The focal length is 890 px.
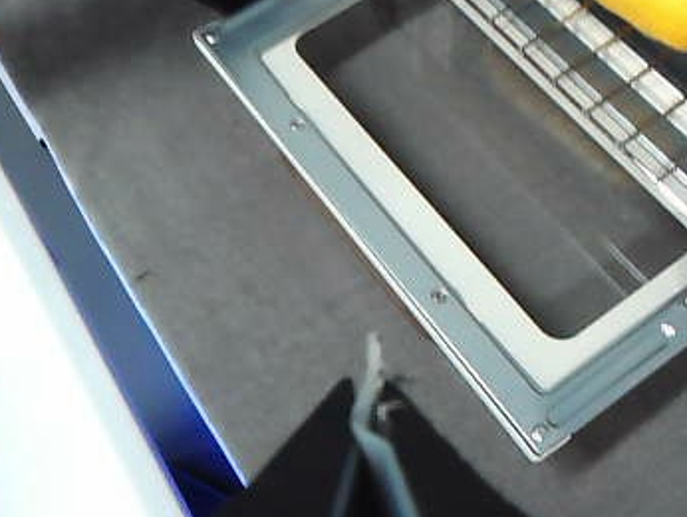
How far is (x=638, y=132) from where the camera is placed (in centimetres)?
45.2

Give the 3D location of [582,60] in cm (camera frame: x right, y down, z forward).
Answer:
(12.7, -10.5, 46.8)

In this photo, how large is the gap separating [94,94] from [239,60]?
0.330 ft

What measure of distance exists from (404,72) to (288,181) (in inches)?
3.81

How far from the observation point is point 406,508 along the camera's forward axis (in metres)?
0.092

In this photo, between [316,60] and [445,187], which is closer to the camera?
[445,187]

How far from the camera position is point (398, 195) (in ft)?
1.461

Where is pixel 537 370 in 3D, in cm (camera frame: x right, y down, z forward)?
(8.9, 5.1, 41.0)

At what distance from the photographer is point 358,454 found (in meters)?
0.107

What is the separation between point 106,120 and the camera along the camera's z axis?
521mm

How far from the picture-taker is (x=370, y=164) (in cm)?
45.4

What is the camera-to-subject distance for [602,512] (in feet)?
1.345

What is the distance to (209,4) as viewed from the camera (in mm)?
529

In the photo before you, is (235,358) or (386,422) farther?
(235,358)

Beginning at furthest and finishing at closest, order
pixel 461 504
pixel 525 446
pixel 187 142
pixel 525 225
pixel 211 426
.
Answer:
pixel 187 142 → pixel 525 225 → pixel 211 426 → pixel 525 446 → pixel 461 504

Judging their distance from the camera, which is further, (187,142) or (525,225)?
(187,142)

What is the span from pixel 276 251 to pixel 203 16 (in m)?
0.168

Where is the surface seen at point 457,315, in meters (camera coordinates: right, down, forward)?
(0.054, 0.027, 0.419)

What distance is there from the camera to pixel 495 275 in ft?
1.521

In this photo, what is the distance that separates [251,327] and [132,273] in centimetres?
7.2

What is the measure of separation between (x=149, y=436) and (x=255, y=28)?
225mm

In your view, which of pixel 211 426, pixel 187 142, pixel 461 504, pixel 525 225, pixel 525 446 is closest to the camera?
pixel 461 504

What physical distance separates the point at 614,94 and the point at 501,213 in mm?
85
